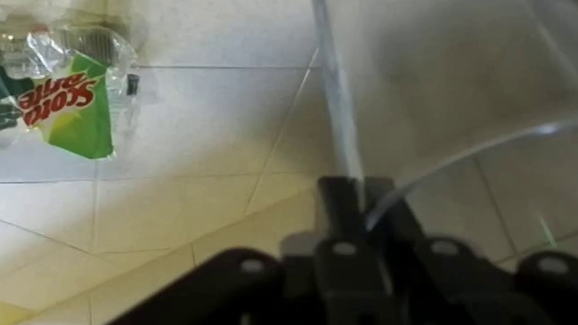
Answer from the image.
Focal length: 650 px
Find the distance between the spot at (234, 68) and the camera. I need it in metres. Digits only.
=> 0.341
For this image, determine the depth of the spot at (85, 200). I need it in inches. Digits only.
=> 16.5
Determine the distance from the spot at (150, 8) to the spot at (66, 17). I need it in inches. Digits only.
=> 1.5
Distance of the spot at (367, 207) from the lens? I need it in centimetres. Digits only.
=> 15.7
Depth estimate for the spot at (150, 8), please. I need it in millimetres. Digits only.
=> 292
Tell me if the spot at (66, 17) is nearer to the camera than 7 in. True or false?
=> False.
